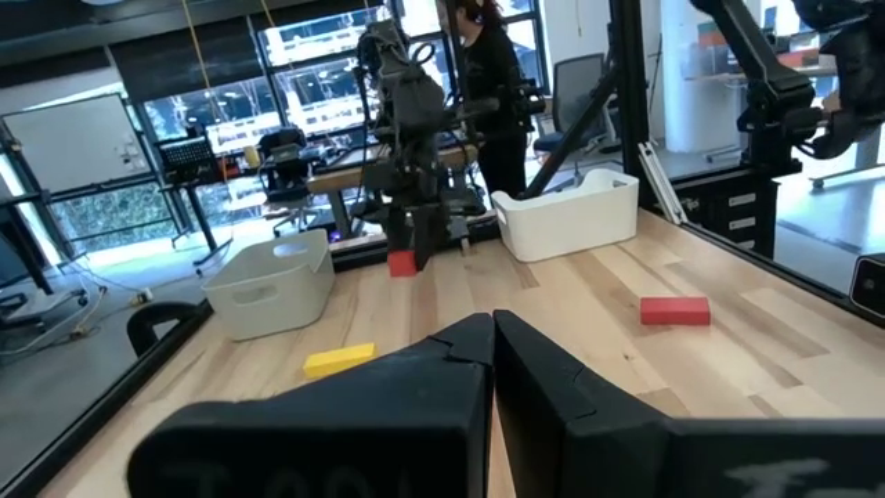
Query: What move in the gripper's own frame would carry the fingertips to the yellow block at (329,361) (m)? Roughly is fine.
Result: left 0.13 metres, then down 0.21 metres, then forward 0.30 metres
